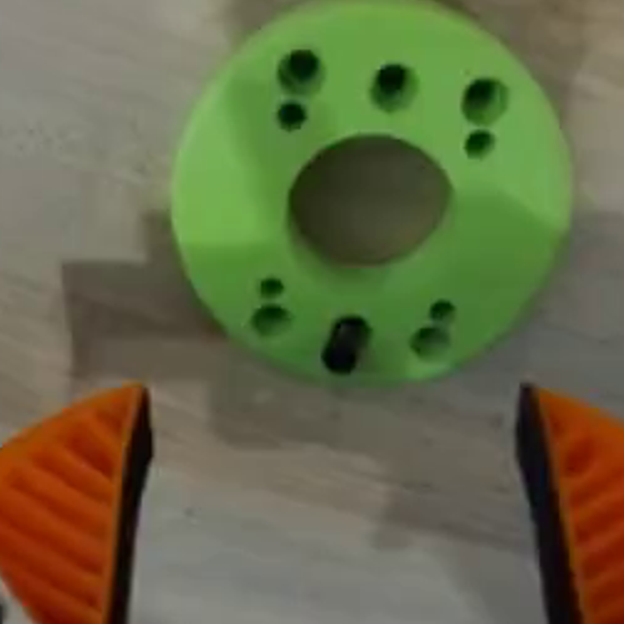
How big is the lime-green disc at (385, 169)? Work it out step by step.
Actual span ~ 8.6 cm
Opposite edges: (262, 354), (479, 29)
Span in the image = sqrt((479 - 262)**2 + (354 - 29)**2) = 391 px
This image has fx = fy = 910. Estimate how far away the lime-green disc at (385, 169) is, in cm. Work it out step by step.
Distance = focal length * actual span / span in the image = 910 * 8.6 / 391 = 20.0 cm
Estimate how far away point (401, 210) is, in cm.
21.7
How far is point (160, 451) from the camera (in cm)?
25.6
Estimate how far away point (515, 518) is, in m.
0.27
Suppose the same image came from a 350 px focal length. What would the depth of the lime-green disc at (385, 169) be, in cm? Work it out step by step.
Distance = focal length * actual span / span in the image = 350 * 8.6 / 391 = 7.7 cm
